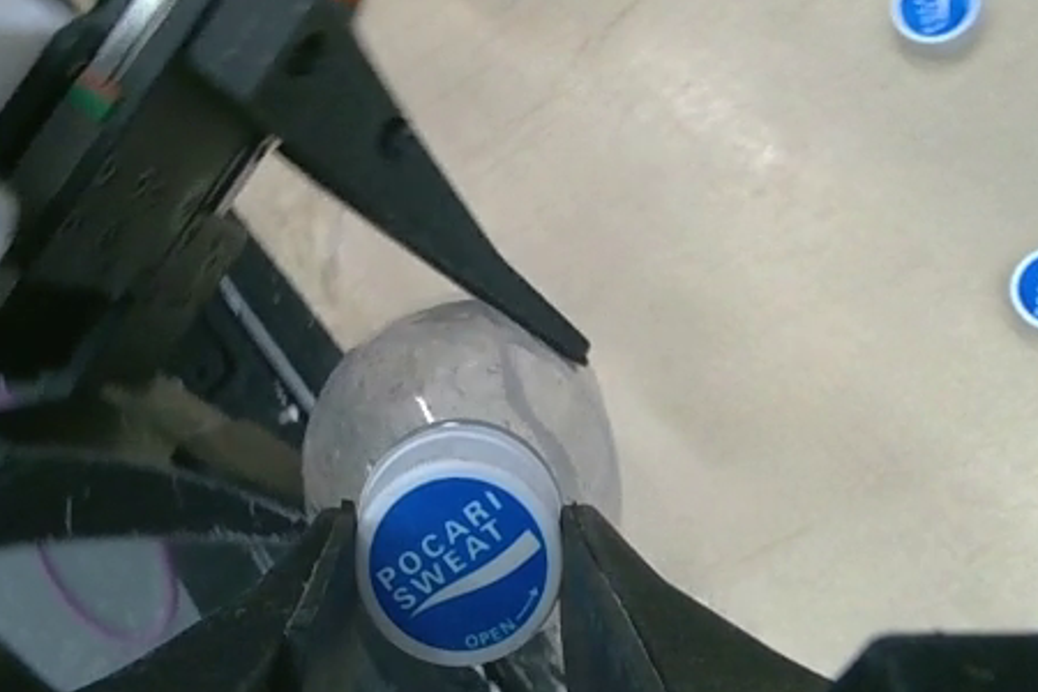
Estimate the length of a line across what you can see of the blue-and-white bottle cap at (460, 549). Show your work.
Physical size ≈ 3.3 cm
Edge pixels: (460, 423), (460, 665)
Size in pixels = 665 − 423 = 242 px
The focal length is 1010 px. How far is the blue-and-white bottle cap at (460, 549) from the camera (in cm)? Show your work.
Distance from the camera = focal length × physical size / size in pixels = 1010 × 3.3 / 242 = 13.8 cm
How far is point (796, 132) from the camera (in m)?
0.390
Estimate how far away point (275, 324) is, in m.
0.502
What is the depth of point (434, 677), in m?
0.443
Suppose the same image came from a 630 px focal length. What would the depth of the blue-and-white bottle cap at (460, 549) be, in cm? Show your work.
Distance from the camera = focal length × physical size / size in pixels = 630 × 3.3 / 242 = 8.6 cm
